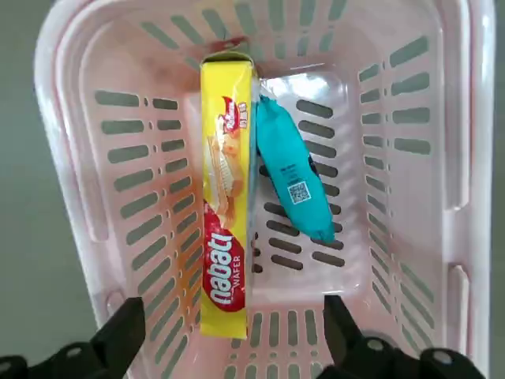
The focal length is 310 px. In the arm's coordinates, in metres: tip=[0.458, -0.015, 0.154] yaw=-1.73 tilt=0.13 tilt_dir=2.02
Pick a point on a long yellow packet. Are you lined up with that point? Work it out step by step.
Long yellow packet: pixel (225, 253)
Where the gripper would land: (252, 247)
Offset right in the image ≈ -0.017 m
Offset up in the image ≈ 0.002 m
Image right, in the arm's axes = (cos(yaw), sin(yaw)) = (cos(-1.73), sin(-1.73)) = (-0.159, -0.987)
Image up, in the arm's axes = (-sin(yaw), cos(yaw)) = (0.987, -0.159)
Move = offset right * image right + offset up * image up = -0.017 * (-0.159, -0.987) + 0.002 * (0.987, -0.159) = (0.005, 0.016) m
Target = tip + move = (0.458, -0.015) + (0.005, 0.016) = (0.463, 0.001) m
Length of the move = sqrt(0.005^2 + 0.016^2) = 0.017 m
Lined up (within 0.02 m)? 0.017 < 0.02, so yes
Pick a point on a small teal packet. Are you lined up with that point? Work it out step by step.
Small teal packet: pixel (289, 180)
Where the gripper would land: (252, 247)
Offset right in the image ≈ 0.027 m
Offset up in the image ≈ 0.045 m
Image right, in the arm's axes = (cos(yaw), sin(yaw)) = (cos(-1.73), sin(-1.73)) = (-0.159, -0.987)
Image up, in the arm's axes = (-sin(yaw), cos(yaw)) = (0.987, -0.159)
Move = offset right * image right + offset up * image up = 0.027 * (-0.159, -0.987) + 0.045 * (0.987, -0.159) = (0.040, -0.034) m
Target = tip + move = (0.458, -0.015) + (0.040, -0.034) = (0.498, -0.049) m
Length of the move = sqrt(0.040^2 + (-0.034)^2) = 0.052 m
Lined up (within 0.02 m)? 0.052 >= 0.02, so no
